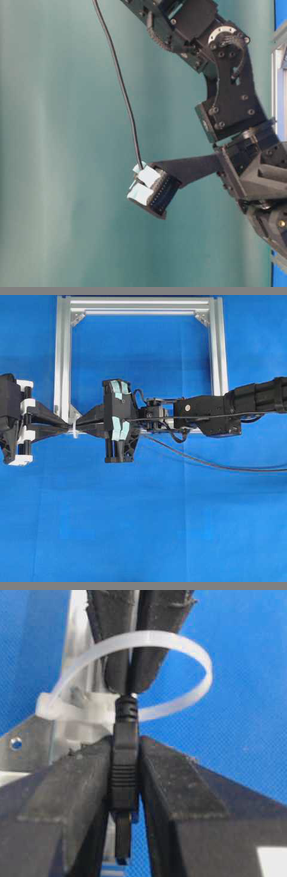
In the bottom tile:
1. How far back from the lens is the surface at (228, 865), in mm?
About 67 mm.
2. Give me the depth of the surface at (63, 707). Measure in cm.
Roughly 18.2 cm from the viewpoint.
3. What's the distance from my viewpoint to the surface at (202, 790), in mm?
Approximately 92 mm.
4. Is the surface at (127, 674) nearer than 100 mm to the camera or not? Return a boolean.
false
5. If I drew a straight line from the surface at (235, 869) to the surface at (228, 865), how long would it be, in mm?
About 1 mm apart.
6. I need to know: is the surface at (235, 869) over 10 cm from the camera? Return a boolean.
false
